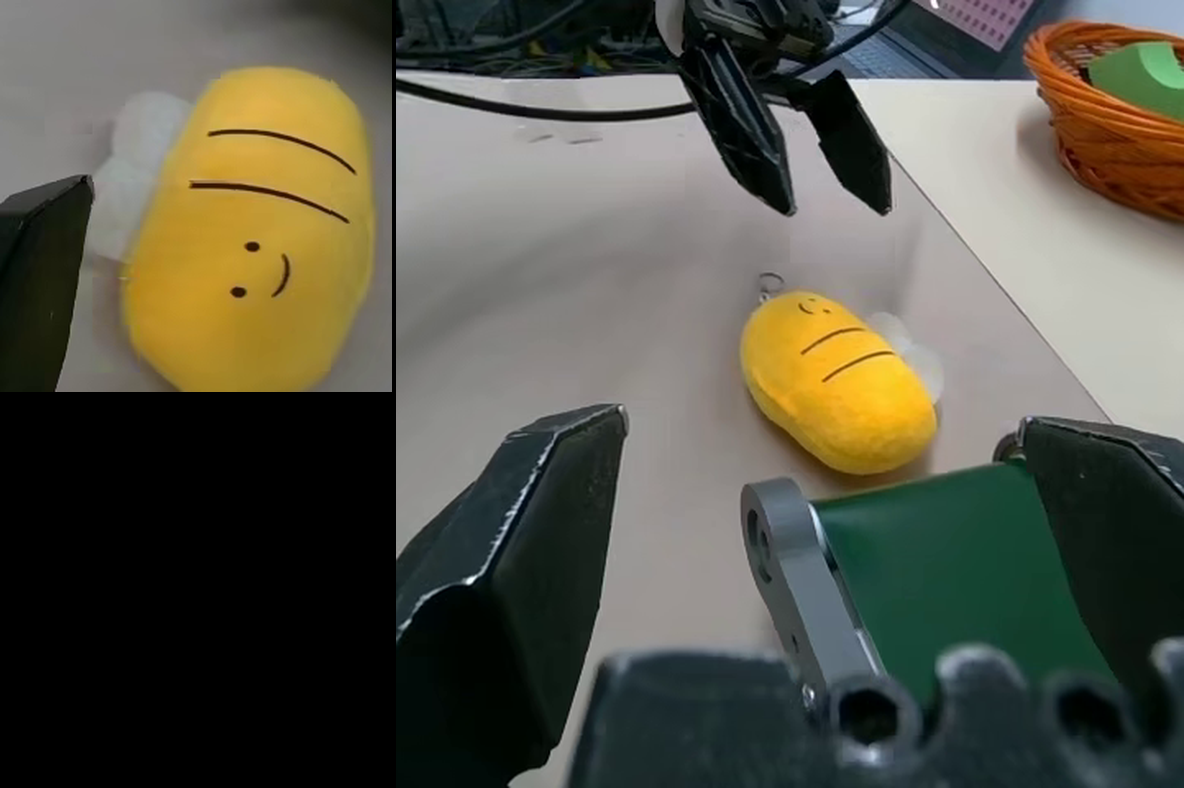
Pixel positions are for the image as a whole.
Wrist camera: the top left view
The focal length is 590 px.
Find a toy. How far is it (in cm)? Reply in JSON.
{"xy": [249, 234], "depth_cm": 14.5}
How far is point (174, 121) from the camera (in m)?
0.17
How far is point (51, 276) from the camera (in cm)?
8.3
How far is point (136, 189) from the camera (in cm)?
16.2
